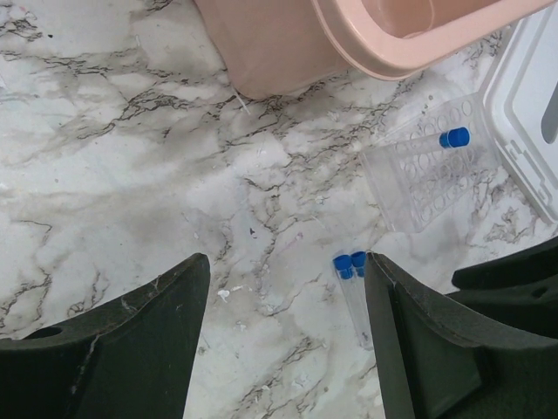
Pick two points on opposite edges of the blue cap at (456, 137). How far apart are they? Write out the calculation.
True size ~ 1.9 cm
Opposite edges: (440, 140), (469, 135)
Apparent size = sqrt((469 - 440)**2 + (140 - 135)**2) = 29 px
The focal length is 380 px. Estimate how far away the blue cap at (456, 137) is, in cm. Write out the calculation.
Distance from the camera = focal length * true size / apparent size = 380 * 1.9 / 29 = 24.9 cm
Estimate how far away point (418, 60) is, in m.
0.145
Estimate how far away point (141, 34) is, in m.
0.227
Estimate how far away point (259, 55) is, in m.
0.200
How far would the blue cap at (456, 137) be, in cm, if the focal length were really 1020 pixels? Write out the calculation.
Distance from the camera = focal length * true size / apparent size = 1020 * 1.9 / 29 = 66.8 cm
